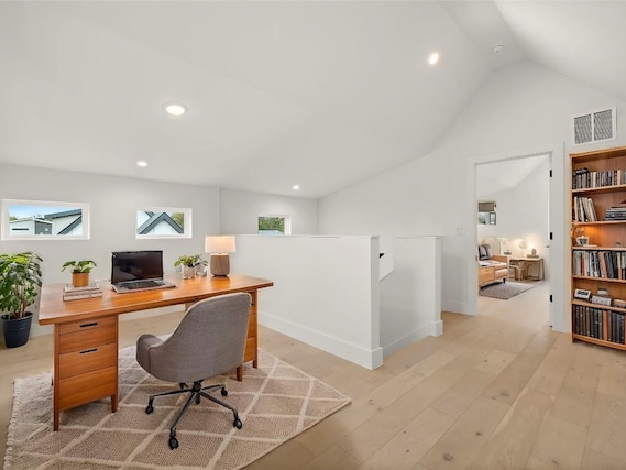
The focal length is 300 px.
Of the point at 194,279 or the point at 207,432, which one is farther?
the point at 194,279

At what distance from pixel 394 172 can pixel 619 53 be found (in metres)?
3.09

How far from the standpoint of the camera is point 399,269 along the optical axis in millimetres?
3997

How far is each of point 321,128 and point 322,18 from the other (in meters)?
1.37

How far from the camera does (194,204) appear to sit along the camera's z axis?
4.70 meters

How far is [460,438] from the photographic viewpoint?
177 centimetres

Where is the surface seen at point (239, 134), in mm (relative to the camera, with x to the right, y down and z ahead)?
(-844, -1140, 3400)

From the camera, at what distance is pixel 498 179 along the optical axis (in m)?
7.50

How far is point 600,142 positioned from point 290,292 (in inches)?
151

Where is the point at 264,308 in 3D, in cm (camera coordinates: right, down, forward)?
(-65, 98, 396)

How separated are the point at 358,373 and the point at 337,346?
16.6 inches

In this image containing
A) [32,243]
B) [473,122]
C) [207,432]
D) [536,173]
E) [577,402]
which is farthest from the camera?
[536,173]

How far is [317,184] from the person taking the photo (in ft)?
18.5

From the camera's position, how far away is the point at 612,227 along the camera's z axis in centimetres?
331

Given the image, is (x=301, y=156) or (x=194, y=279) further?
(x=301, y=156)

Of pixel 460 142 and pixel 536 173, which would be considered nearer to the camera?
pixel 460 142

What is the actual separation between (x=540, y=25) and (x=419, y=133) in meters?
1.78

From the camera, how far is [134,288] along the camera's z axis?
2.20 m

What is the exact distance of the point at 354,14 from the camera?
91.9 inches

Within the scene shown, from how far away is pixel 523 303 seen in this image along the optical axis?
5.13 meters

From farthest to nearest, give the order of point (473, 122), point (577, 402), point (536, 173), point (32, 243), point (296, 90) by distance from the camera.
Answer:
point (536, 173), point (473, 122), point (32, 243), point (296, 90), point (577, 402)

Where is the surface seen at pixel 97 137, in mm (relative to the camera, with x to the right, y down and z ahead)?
(-2173, -985, 2968)

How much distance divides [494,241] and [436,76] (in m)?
6.49
